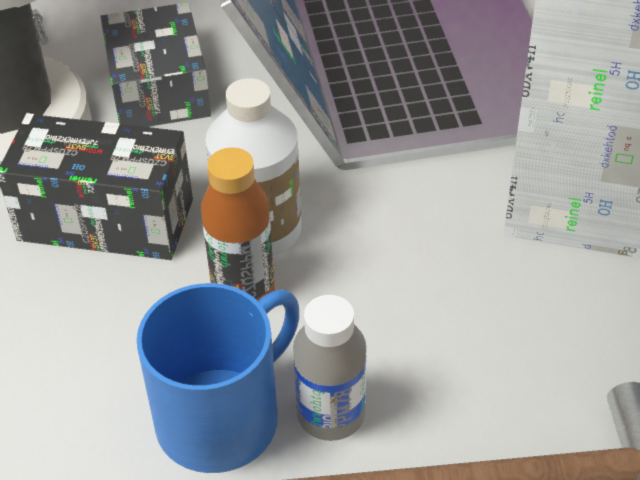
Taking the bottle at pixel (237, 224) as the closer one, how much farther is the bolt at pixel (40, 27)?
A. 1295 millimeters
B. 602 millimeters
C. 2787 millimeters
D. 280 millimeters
D.

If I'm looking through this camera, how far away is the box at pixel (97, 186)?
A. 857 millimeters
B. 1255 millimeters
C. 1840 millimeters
A.

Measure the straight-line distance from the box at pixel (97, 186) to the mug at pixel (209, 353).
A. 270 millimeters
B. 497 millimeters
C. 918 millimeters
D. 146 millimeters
D.

